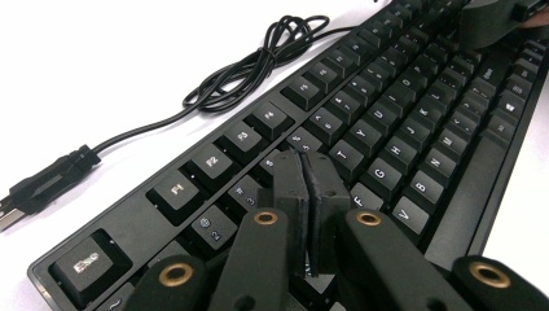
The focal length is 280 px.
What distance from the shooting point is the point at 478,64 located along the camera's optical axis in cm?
20.1

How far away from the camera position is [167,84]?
0.567ft

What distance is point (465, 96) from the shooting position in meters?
0.175

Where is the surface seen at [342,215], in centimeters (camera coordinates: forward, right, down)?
(7.4, 1.8, 1.6)

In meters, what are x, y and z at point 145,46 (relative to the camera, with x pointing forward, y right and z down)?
(0.190, -0.088, -0.074)

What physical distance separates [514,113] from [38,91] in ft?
0.930

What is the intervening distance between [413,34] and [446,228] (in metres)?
0.148

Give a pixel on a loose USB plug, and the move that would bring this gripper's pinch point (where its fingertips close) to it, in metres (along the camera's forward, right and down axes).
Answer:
(39, 191), offset (0.003, -0.108, 0.007)

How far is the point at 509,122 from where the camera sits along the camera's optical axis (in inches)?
6.68

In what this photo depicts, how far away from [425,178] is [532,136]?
11.8 centimetres

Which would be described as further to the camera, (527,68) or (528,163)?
(527,68)

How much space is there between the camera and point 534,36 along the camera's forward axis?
23.1 cm

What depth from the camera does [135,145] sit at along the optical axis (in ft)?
0.478

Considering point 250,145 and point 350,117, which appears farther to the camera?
point 350,117

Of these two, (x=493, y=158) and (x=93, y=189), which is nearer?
(x=93, y=189)

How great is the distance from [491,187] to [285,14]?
0.627 ft

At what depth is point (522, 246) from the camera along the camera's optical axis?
14.2cm

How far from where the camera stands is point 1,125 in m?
0.141
